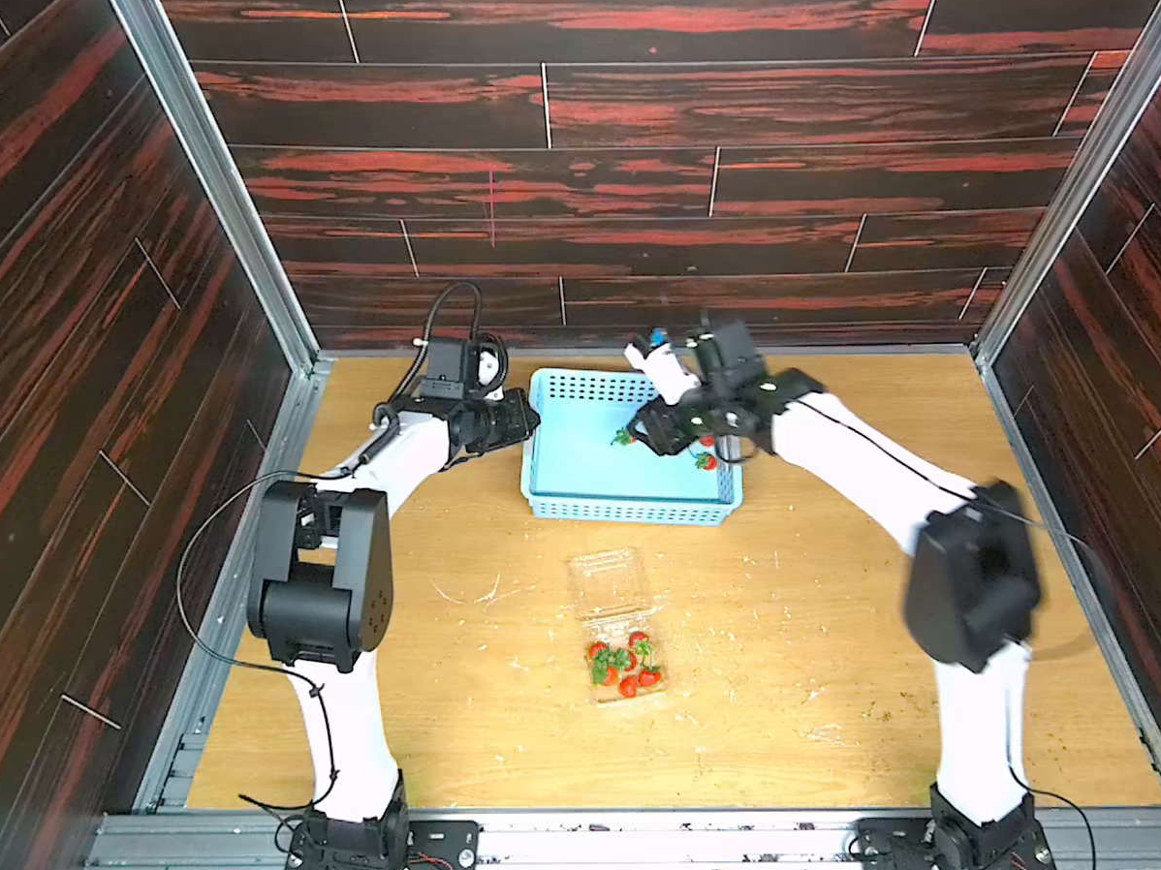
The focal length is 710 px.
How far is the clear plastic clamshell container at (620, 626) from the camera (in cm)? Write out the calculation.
Opposite edges: (603, 549), (638, 703)
Real size ≈ 20.5 cm
Size in pixels = √((638 - 603)² + (703 - 549)²) = 158 px
Depth = focal length · real size / size in pixels = 710 · 20.5 / 158 = 92.1 cm
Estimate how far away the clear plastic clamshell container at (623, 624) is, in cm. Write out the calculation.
Opposite edges: (586, 633), (660, 616)
Real size ≈ 9.8 cm
Size in pixels = √((660 - 586)² + (633 - 616)²) = 76 px
Depth = focal length · real size / size in pixels = 710 · 9.8 / 76 = 91.6 cm
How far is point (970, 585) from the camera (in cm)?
53.5
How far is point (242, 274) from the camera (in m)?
1.085
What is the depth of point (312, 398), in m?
1.195
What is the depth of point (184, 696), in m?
0.913
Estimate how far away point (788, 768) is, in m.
0.817
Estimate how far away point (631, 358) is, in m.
0.860
